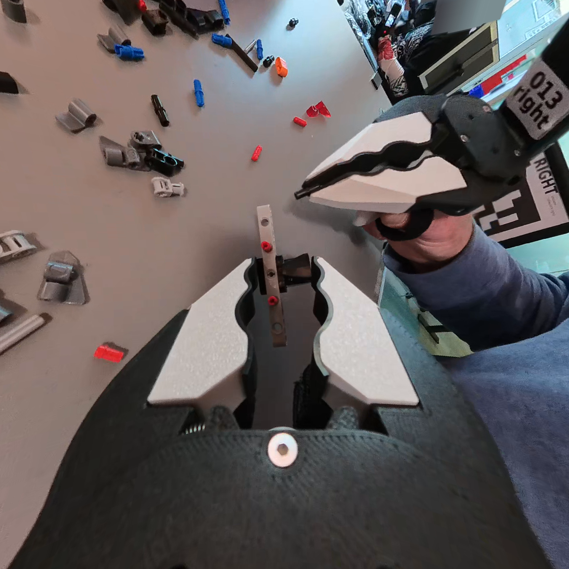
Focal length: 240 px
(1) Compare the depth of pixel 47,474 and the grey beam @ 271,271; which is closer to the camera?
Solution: Pixel 47,474.
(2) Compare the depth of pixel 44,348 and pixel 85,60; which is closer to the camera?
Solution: Pixel 44,348.
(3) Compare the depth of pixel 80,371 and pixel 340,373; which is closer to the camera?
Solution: Pixel 340,373.
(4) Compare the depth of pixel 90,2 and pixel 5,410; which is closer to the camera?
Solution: Pixel 5,410.
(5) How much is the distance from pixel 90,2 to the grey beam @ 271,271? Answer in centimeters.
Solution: Roughly 17.7cm.
